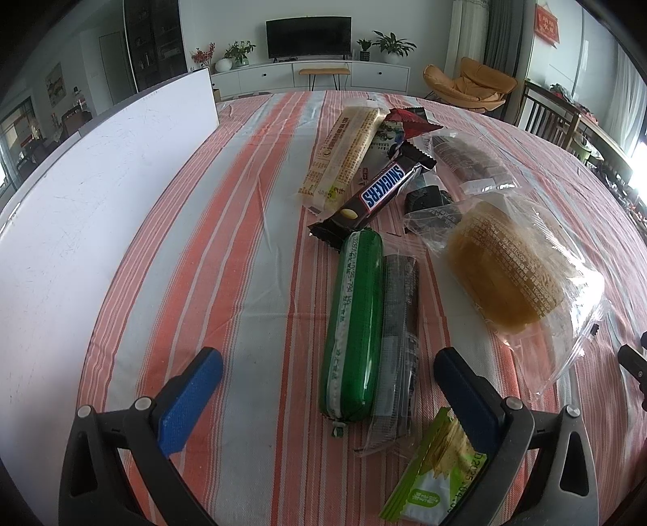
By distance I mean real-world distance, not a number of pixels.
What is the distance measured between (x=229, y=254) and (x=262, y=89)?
2.76 m

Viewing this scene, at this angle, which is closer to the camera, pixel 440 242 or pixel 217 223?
pixel 440 242

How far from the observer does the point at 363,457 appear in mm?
84

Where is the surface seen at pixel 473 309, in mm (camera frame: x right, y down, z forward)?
(83, 17, 123)

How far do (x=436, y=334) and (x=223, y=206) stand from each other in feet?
0.57

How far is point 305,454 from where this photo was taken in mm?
85

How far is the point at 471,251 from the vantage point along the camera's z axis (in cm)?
11.1

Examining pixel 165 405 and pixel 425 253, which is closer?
pixel 165 405

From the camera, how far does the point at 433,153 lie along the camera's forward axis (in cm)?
20.3

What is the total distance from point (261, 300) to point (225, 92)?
9.716ft

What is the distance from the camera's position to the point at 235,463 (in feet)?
0.26

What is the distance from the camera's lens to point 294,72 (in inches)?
72.85

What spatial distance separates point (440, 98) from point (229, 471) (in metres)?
2.19

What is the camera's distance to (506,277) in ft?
0.30

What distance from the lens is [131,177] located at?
0.15m

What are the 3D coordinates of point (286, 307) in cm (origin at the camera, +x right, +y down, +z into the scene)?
(-2.1, 1.5, 12.7)

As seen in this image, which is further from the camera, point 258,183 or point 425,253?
point 258,183

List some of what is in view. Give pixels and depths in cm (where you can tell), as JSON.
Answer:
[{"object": "red wrapper", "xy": [409, 121], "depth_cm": 15.9}, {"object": "white board", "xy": [81, 226]}, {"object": "striped tablecloth", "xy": [251, 283], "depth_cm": 13.7}]
